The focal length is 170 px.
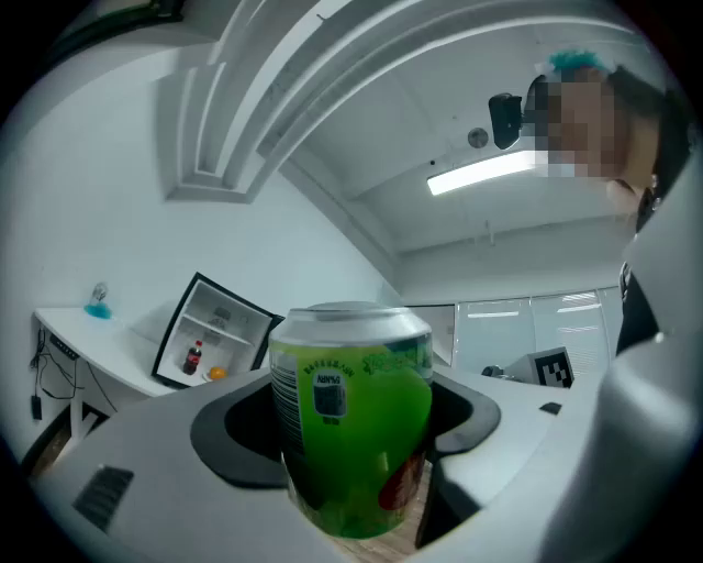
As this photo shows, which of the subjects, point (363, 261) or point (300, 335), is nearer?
point (300, 335)

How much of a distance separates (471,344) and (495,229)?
5.583 ft

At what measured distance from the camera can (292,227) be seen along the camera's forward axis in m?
1.44

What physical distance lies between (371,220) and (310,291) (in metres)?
1.70

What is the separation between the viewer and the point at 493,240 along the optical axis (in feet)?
6.15

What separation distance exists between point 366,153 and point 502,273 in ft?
7.68

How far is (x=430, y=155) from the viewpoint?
4.622ft

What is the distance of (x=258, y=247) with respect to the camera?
119.3 cm

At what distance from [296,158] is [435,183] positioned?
156.0 centimetres

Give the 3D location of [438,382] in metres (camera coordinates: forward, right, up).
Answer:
(0.072, 0.045, -0.051)

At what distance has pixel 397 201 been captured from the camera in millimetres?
2252

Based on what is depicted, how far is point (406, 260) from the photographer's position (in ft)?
10.00

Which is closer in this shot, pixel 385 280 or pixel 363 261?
pixel 363 261

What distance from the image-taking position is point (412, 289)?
2.74m

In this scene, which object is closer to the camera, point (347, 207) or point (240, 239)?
point (240, 239)

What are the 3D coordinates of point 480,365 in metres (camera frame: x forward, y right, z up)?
(1.667, 1.650, -1.056)

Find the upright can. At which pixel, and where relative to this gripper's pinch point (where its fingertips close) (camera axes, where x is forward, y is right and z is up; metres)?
(352,430), offset (-0.058, -0.008, -0.005)

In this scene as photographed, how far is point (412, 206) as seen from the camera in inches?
87.81
